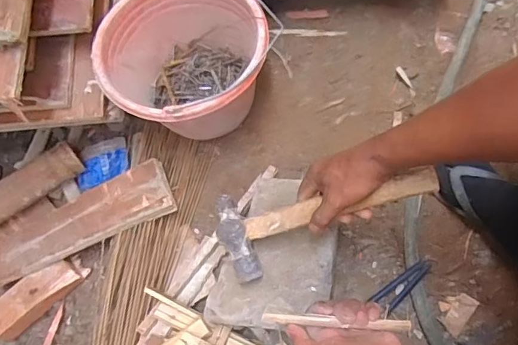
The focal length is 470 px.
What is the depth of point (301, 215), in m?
0.56
